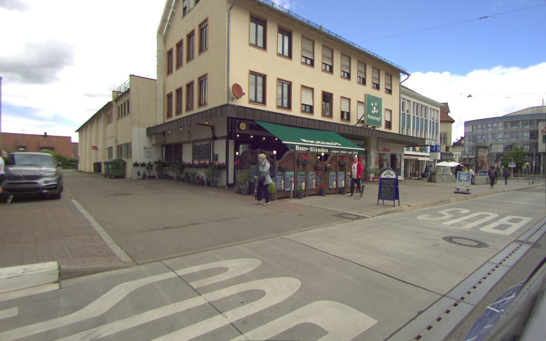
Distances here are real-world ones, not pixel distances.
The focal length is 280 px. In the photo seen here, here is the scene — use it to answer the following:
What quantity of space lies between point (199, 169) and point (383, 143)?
49.5ft

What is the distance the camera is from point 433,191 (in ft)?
49.1

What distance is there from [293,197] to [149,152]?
13.8 meters

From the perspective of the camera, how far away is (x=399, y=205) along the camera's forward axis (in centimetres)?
939

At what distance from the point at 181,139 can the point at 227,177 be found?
249 inches

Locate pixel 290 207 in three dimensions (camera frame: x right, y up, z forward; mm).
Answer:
(669, -1260, 9104)

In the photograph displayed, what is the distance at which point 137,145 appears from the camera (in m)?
20.3

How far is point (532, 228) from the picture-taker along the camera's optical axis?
7.31m

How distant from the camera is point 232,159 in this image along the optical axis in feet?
46.2

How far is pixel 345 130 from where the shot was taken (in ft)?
56.0

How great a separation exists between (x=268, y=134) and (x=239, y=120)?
2.04 meters

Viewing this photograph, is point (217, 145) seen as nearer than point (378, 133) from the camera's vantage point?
Yes

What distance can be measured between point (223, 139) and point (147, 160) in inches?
367

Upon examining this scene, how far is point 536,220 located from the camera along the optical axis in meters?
8.42

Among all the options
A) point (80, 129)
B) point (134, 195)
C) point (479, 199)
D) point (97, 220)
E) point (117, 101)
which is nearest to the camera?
point (97, 220)

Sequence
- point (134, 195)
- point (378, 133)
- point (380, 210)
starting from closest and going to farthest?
point (380, 210) → point (134, 195) → point (378, 133)

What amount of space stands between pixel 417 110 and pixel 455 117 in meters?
9.35

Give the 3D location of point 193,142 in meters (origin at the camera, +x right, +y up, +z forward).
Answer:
(-4.50, 1.44, 16.83)

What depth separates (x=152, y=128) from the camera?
769 inches

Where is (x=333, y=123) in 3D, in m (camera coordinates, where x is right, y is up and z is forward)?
(3.72, 2.44, 16.30)

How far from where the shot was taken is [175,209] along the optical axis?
819 cm

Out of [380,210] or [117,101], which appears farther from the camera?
[117,101]

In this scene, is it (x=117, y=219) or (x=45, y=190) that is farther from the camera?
(x=45, y=190)
